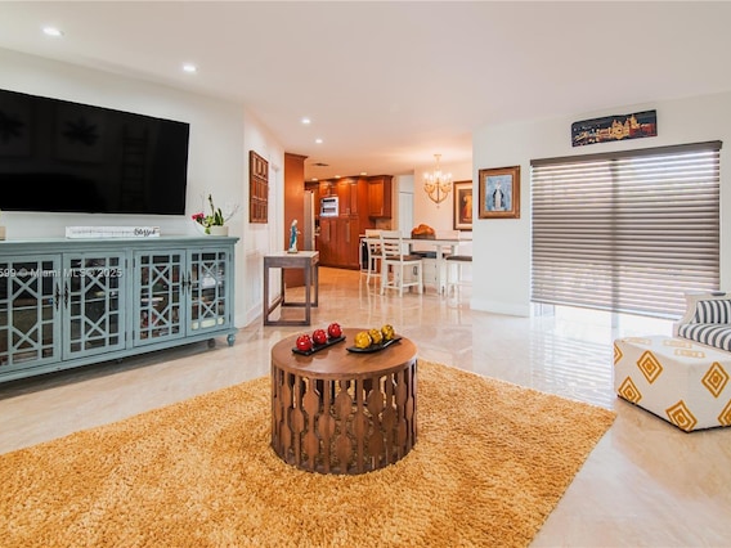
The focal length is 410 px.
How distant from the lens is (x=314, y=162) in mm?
8284

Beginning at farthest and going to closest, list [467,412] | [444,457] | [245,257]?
1. [245,257]
2. [467,412]
3. [444,457]

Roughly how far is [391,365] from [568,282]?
12.9ft

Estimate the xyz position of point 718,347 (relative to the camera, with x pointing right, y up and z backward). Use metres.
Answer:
(2.31, -0.48, -2.66)

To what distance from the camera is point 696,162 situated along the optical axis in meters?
4.09

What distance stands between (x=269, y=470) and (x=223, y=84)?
11.3ft

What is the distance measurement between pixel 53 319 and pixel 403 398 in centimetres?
250

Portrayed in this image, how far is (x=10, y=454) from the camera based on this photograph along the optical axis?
1966 millimetres

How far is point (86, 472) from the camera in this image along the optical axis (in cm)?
181

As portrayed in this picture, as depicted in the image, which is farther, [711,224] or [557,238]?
[557,238]

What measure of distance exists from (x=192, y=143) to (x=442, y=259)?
4.25 m

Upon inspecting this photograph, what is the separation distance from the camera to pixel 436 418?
2322 millimetres

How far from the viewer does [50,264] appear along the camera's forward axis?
2816 mm

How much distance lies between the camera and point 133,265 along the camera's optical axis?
3186mm

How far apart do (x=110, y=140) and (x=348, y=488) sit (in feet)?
10.9

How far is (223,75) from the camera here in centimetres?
361

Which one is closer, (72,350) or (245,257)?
(72,350)

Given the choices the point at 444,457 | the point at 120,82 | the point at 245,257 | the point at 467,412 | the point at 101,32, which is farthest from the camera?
the point at 245,257

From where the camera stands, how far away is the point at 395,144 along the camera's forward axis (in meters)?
6.48

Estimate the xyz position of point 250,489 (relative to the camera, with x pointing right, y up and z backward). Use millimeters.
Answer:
(-470, -880, -1682)

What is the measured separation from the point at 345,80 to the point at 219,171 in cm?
163

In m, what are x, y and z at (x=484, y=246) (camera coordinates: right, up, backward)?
(1.64, 0.38, -5.62)
